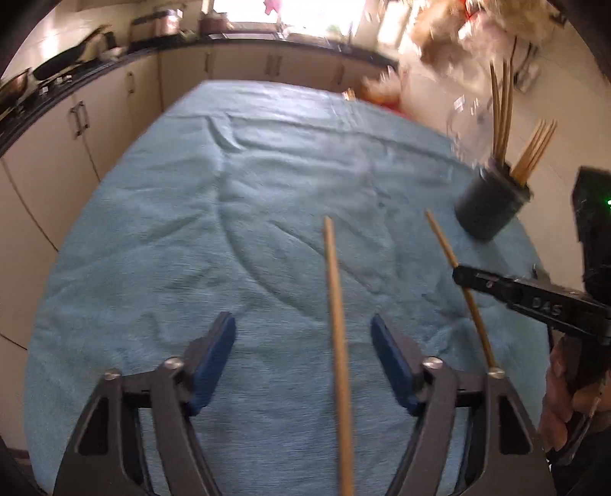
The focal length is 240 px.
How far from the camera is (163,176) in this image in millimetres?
192

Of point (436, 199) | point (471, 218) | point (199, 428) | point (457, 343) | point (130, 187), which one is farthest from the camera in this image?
point (436, 199)

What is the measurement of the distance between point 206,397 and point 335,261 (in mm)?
131

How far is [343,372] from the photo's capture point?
5.01 inches

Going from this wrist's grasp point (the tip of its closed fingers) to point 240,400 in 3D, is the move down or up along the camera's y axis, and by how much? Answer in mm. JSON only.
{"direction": "down", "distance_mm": 46}

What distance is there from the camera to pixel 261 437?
3.84 inches

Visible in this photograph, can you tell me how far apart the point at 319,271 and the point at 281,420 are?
4.14 inches

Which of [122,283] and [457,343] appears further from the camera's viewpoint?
[457,343]

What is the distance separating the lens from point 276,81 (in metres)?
1.094

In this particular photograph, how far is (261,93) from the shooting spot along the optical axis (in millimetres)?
372

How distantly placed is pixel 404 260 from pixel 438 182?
0.195 m

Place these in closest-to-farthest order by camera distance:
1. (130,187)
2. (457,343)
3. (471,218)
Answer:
(457,343), (130,187), (471,218)

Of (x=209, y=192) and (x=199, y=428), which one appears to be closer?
(x=199, y=428)

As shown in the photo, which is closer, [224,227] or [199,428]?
[199,428]

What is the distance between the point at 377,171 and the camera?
0.271 metres

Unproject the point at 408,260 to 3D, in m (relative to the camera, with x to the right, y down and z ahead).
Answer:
(0.094, 0.005, 0.196)

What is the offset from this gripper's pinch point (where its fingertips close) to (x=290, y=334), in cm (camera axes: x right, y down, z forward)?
(-0.8, 1.4, 0.8)

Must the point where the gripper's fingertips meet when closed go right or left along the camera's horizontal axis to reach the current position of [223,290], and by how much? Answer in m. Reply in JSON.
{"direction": "left", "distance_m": 0.052}

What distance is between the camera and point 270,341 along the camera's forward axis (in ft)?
0.437

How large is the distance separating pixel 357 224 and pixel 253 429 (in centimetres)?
17.9

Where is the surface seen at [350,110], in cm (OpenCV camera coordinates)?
(9.2, -28.4, 39.5)

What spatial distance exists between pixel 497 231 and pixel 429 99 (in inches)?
35.51

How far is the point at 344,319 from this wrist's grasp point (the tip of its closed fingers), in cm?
3.6

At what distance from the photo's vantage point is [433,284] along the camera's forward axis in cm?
18.6

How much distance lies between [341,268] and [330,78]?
138.2cm

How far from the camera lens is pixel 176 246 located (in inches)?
6.10

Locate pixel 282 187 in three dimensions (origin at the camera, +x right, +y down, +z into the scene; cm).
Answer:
(-2.0, -6.3, 21.4)
